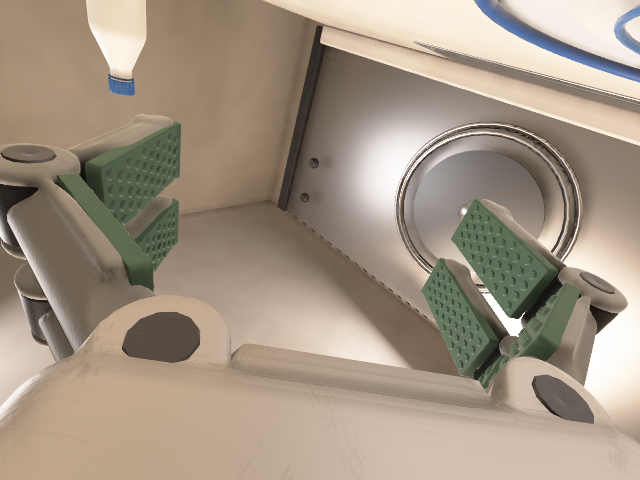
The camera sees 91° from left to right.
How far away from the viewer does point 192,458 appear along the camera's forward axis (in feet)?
0.088

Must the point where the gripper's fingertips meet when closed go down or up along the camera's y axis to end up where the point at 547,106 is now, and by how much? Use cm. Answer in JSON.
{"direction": "up", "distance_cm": 45.1}

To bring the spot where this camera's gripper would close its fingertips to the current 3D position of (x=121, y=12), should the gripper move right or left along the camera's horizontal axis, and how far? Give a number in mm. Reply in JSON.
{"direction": "left", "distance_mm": 247}

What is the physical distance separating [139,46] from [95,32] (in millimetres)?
49

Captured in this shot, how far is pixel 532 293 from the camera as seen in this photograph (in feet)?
0.299

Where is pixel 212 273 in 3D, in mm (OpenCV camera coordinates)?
(-814, 254, 2377)

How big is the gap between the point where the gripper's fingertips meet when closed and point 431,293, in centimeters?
6.0

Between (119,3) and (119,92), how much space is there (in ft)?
0.361

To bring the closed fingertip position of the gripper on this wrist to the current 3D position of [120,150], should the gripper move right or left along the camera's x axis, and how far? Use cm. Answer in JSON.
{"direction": "left", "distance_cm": 5.0}

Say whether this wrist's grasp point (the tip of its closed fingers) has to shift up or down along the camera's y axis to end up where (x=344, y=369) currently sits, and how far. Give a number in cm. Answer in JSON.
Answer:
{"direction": "down", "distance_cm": 2.7}

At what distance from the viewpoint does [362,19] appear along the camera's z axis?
870 mm

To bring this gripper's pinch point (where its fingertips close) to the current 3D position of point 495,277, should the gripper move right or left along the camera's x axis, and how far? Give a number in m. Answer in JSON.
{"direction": "right", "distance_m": 0.058}

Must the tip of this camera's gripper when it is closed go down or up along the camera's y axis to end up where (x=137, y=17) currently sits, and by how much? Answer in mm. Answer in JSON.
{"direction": "up", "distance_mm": 280}

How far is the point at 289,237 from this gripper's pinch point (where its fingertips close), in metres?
2.968

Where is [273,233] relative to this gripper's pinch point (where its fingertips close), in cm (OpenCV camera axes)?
(-45.4, -5.5, 293.6)

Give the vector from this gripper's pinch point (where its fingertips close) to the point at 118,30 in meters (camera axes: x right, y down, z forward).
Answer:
(-0.256, -0.258, 0.270)

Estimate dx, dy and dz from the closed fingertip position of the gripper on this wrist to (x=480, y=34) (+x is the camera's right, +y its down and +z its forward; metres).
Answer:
(0.274, -0.343, 0.408)

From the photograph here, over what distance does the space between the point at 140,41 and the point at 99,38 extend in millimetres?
47

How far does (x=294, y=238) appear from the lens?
10.139 ft

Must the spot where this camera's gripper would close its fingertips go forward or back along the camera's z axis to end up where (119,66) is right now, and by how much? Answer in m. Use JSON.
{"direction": "forward", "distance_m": 0.304}
